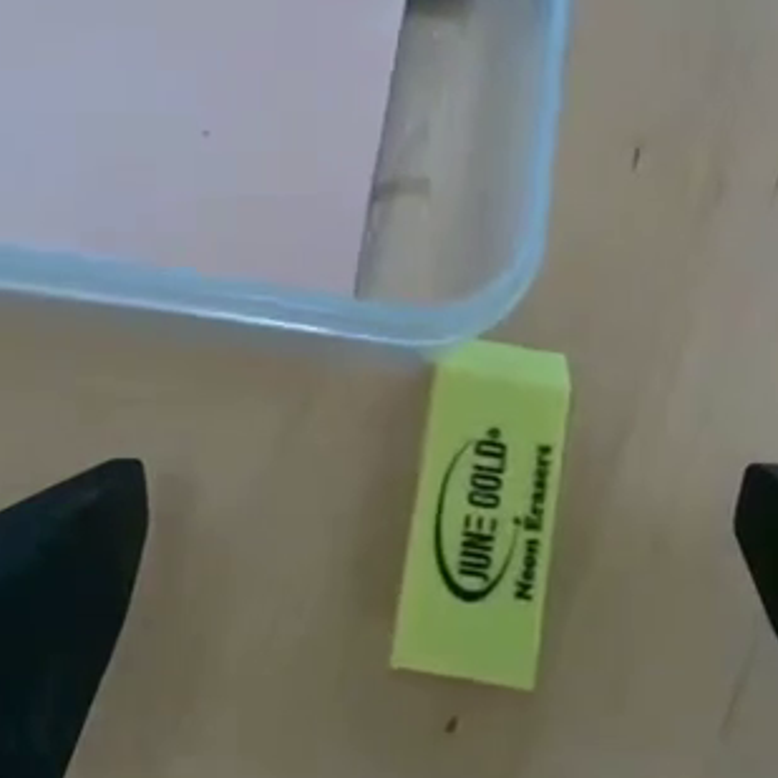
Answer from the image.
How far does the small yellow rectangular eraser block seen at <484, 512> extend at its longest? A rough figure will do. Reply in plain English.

The actual length of the small yellow rectangular eraser block seen at <484, 512> is close to 5 centimetres.

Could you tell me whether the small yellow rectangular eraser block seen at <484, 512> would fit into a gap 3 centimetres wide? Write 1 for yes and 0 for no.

1

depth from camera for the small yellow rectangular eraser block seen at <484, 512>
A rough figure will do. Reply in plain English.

The estimated depth of the small yellow rectangular eraser block seen at <484, 512> from the camera is 12 centimetres.

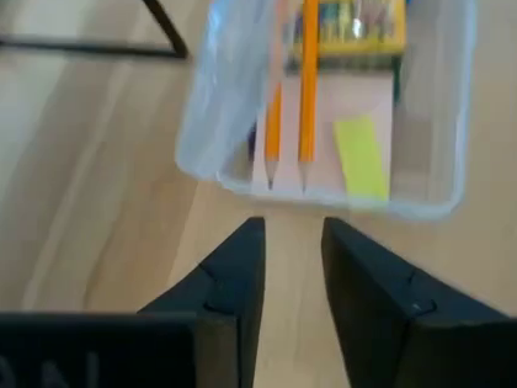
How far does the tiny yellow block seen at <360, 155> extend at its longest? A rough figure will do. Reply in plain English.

The actual length of the tiny yellow block seen at <360, 155> is close to 5 centimetres.

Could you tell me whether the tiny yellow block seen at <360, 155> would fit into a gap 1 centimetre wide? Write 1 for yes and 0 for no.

0

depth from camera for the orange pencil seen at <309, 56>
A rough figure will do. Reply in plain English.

The estimated depth of the orange pencil seen at <309, 56> from the camera is 23 centimetres.

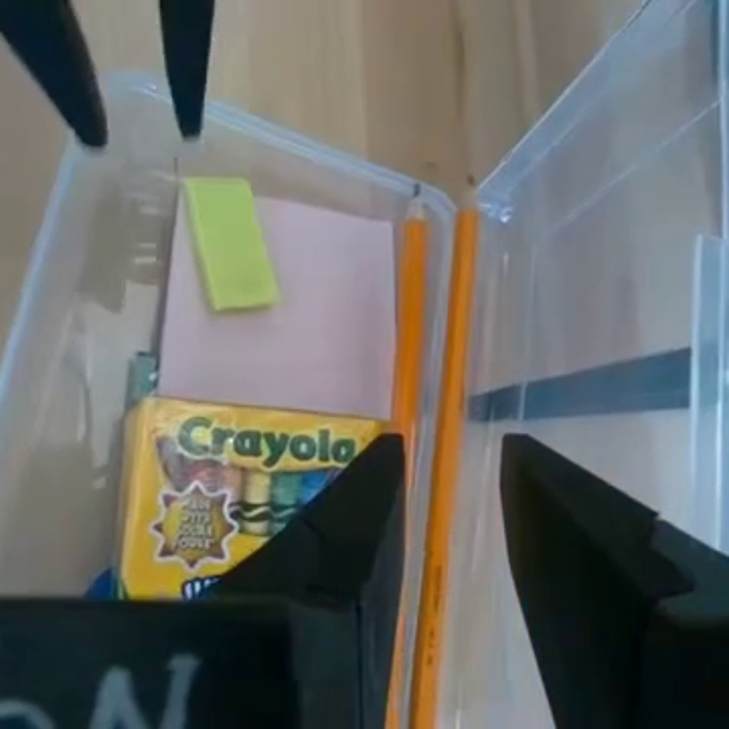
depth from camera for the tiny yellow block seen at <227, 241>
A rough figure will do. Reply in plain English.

The estimated depth of the tiny yellow block seen at <227, 241> from the camera is 22 centimetres.

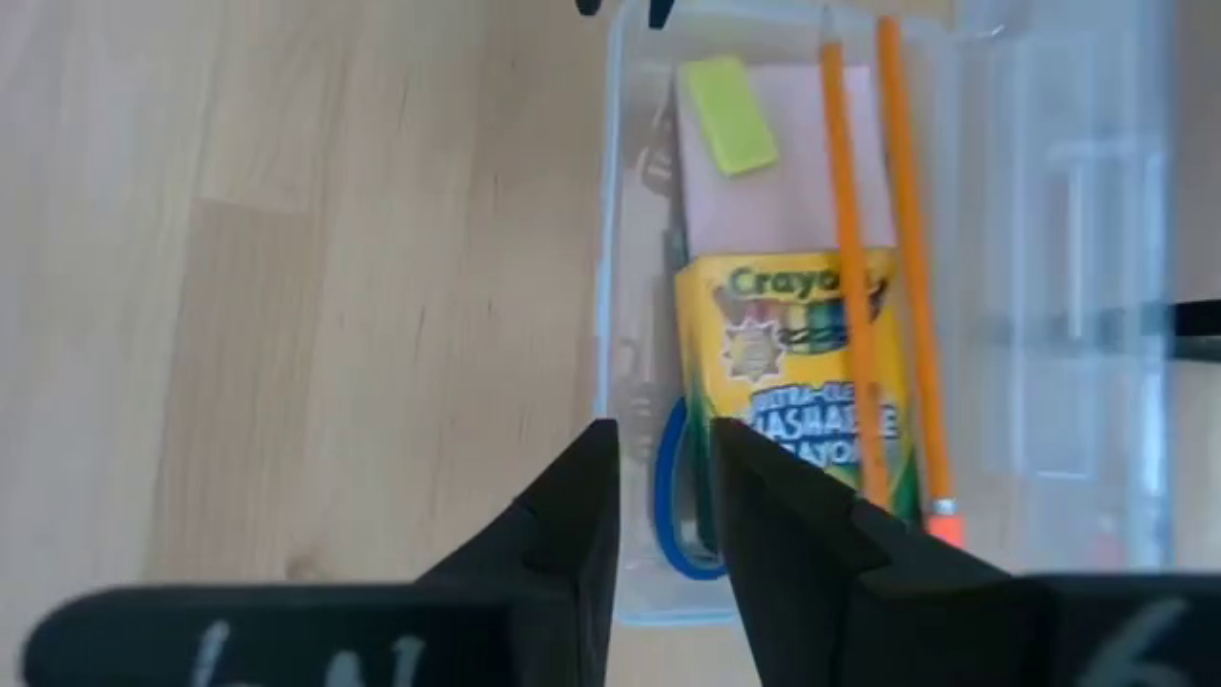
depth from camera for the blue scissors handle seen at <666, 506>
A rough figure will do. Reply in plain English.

The estimated depth of the blue scissors handle seen at <666, 506> from the camera is 23 centimetres.

